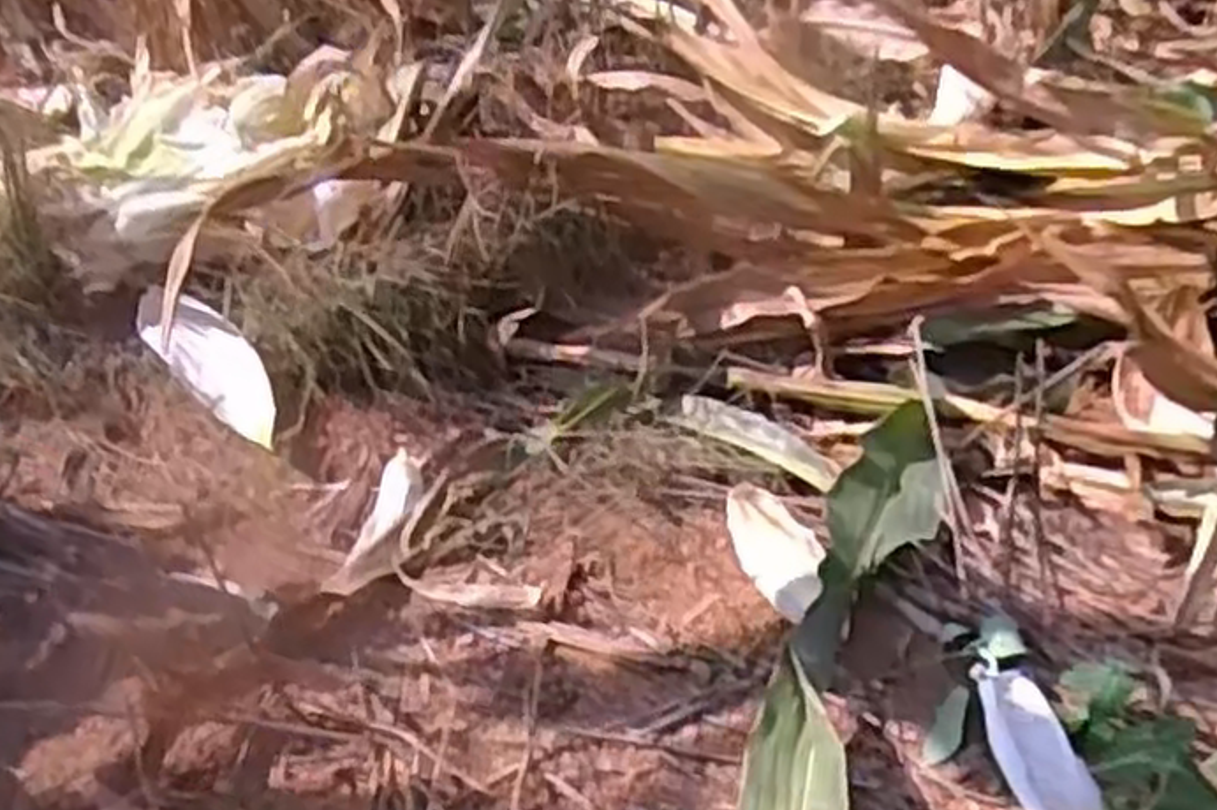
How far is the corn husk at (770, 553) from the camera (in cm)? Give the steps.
Endpoints: (726, 494), (817, 597)
Real span ≈ 11.6 cm
Span in pixels = sqrt((817 - 726)^2 + (597 - 494)^2) = 137 px
Focal length ≈ 1270 px
Distance = focal length * real span / span in pixels = 1270 * 11.6 / 137 = 107.5 cm
